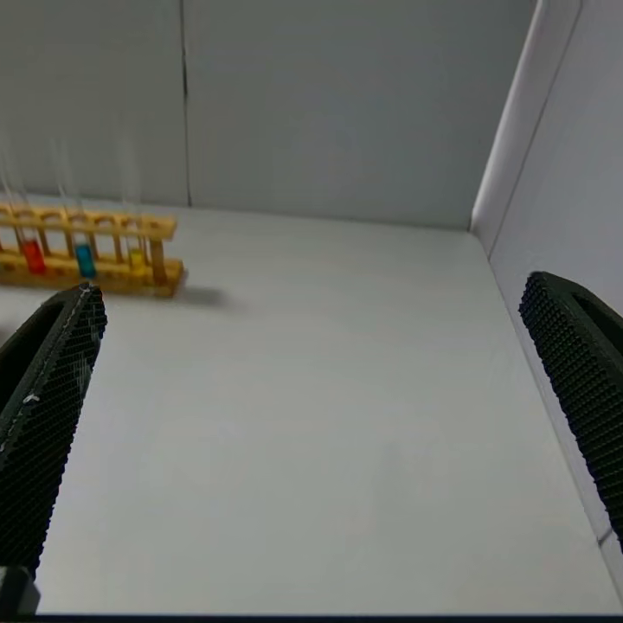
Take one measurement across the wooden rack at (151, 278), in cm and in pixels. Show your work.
True size ≈ 9.4 cm
Opposite edges: (38, 287), (44, 207)
Size in pixels = √((44 - 38)² + (287 - 207)²) = 80 px
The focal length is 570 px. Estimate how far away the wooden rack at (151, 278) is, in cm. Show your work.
Distance = focal length · true size / size in pixels = 570 · 9.4 / 80 = 67.0 cm
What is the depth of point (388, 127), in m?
0.72
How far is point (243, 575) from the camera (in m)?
0.40
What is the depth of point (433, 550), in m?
0.42
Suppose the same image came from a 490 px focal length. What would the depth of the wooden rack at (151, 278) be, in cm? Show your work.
Distance = focal length · true size / size in pixels = 490 · 9.4 / 80 = 57.6 cm
